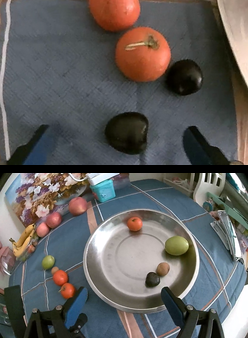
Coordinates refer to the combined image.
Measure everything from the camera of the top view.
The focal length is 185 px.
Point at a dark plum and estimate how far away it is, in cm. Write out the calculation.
Location: (128, 133)
Endpoints: (104, 130), (147, 135)
Span in the image = √((147 − 104)² + (135 − 130)²) = 43 px
Actual span ≈ 2.6 cm
Depth = focal length × actual span ÷ span in the image = 185 × 2.6 ÷ 43 = 11.2 cm
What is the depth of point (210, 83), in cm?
13.9
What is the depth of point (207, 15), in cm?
15.3
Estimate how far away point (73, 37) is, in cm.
12.8
